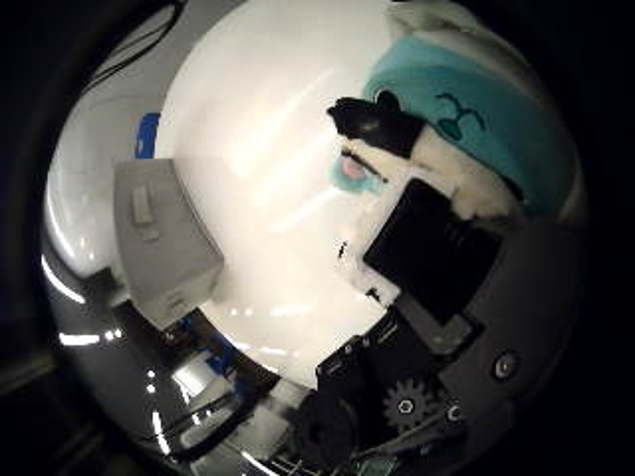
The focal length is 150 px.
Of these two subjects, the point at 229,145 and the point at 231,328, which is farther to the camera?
the point at 231,328

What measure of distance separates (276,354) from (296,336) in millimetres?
129

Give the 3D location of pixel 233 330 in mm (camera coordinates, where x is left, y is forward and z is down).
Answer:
(228, 332, 267)

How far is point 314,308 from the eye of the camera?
0.548 ft

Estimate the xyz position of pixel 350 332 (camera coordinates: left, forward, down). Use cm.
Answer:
(-4.2, 15.4, 11.7)

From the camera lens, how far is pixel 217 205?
0.648 feet

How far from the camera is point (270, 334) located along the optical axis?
23.8cm

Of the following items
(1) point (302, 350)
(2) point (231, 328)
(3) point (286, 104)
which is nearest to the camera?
(3) point (286, 104)

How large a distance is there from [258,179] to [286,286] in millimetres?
130

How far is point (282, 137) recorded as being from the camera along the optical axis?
123mm

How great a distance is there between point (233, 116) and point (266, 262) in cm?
19.6

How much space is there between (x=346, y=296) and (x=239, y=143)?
0.211 metres

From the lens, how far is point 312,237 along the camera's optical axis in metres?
0.140

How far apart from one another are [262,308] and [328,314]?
0.391ft

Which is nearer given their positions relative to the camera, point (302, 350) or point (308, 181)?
point (308, 181)

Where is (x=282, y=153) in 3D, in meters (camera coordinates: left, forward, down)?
(0.031, 0.128, -0.076)

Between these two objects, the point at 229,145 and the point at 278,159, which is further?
the point at 229,145

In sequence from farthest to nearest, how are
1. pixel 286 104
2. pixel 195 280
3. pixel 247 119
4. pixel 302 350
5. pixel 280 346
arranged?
1. pixel 280 346
2. pixel 302 350
3. pixel 195 280
4. pixel 247 119
5. pixel 286 104

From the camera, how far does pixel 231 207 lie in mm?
182

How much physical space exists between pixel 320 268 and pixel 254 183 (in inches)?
4.58

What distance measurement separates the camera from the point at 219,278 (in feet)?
0.858

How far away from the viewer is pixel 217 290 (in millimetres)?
288

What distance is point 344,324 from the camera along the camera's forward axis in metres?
0.154
